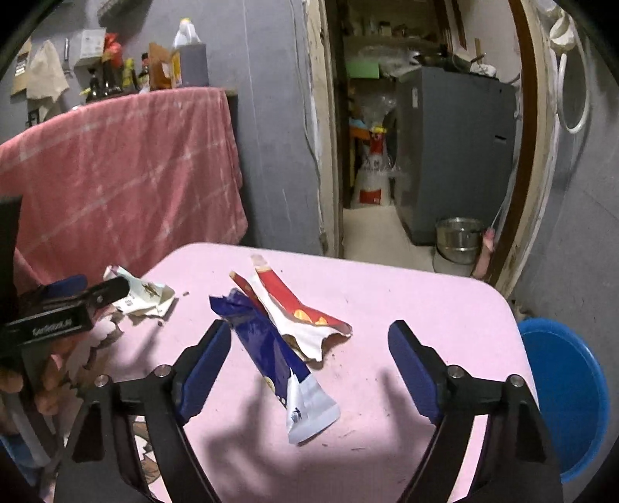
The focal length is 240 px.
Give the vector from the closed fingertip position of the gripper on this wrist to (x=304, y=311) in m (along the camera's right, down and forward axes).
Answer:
(-0.003, 0.007, 0.058)

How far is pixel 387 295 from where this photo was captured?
221 millimetres

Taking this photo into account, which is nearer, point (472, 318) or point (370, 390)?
point (370, 390)

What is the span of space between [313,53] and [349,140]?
0.90m

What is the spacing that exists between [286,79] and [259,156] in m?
0.23

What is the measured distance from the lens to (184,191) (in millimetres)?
392

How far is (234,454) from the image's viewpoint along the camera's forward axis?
0.355 feet

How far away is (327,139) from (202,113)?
32.4cm

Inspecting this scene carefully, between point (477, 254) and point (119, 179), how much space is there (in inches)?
43.78

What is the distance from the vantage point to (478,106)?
63.9cm

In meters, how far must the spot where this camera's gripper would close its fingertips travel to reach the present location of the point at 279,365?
0.04

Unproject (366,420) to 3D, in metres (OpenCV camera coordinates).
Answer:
(0.039, 0.107, 0.126)

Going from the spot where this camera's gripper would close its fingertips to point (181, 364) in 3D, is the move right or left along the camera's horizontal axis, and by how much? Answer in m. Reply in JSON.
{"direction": "left", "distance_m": 0.047}

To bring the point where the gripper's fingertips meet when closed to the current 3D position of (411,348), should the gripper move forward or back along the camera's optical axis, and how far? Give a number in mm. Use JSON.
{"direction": "back", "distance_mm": 46}

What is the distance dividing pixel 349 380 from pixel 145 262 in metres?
0.34

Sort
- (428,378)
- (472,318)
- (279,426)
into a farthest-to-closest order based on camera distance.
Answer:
(472,318) → (279,426) → (428,378)

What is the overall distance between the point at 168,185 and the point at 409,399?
44.2 centimetres

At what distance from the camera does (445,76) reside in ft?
2.00

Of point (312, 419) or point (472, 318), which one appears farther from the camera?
point (472, 318)

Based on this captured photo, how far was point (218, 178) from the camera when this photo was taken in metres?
0.49

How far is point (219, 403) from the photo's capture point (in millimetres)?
140

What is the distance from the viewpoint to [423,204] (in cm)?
96.5

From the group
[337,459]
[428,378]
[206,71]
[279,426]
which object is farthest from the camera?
[206,71]

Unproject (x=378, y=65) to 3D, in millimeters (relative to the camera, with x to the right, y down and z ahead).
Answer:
(495, -1336, 1189)

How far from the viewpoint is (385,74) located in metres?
1.22

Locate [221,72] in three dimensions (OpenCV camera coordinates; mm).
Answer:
(-240, -519, 483)

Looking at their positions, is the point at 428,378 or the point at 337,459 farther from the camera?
the point at 337,459
